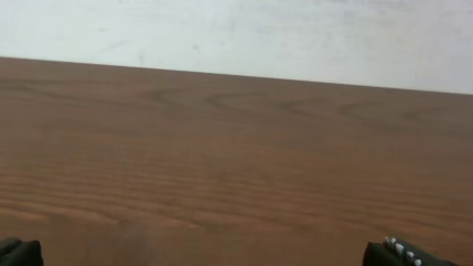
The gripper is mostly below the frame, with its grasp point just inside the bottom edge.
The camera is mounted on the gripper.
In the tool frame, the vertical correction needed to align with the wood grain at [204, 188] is 5.6 inches down.
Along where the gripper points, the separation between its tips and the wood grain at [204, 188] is 9.2 inches.
